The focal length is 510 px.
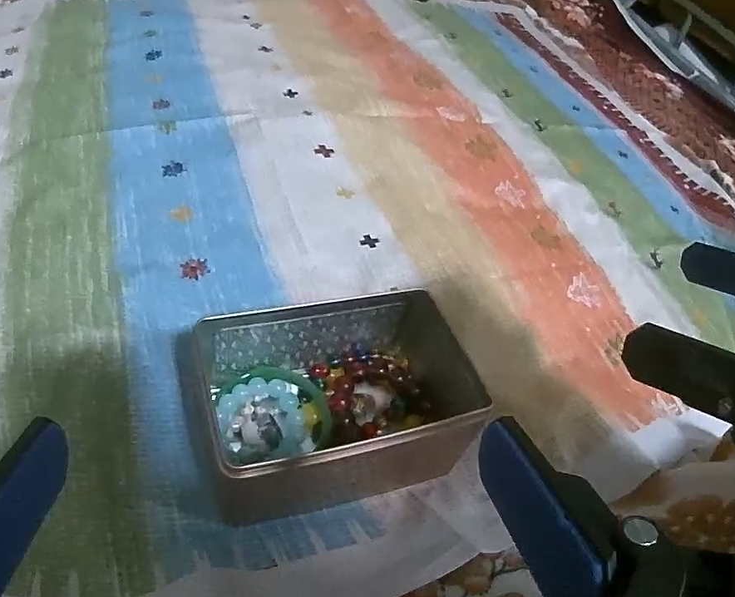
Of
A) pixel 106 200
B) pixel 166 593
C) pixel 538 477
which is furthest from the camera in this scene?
pixel 106 200

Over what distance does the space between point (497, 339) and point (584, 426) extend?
0.10m

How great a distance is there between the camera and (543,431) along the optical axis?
1.058ft

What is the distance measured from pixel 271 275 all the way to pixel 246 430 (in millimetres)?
129

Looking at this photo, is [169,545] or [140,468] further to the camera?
[140,468]

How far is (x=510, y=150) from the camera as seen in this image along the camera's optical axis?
56.8 cm

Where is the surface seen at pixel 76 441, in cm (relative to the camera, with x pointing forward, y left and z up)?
(24.9, 16.2, -8.5)

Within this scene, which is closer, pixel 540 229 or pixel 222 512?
pixel 222 512

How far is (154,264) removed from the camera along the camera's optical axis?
34.8 cm

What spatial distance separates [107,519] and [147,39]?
572mm

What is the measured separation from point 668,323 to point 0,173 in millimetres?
642

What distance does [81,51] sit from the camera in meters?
0.51

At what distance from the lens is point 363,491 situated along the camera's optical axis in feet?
0.86

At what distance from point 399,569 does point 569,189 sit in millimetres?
466

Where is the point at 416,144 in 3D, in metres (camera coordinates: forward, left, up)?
(0.517, -0.054, 0.159)

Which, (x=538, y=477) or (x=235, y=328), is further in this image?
(x=235, y=328)

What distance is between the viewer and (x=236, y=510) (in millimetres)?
230

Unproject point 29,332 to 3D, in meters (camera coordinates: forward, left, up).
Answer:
(0.282, 0.219, -0.024)

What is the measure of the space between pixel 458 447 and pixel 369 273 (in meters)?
0.17

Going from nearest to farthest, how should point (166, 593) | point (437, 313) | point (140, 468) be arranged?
point (166, 593) < point (140, 468) < point (437, 313)

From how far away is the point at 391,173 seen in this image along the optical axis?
1.562 ft

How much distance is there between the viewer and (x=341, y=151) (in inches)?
18.76

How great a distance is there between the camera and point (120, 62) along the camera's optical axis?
50.5 cm
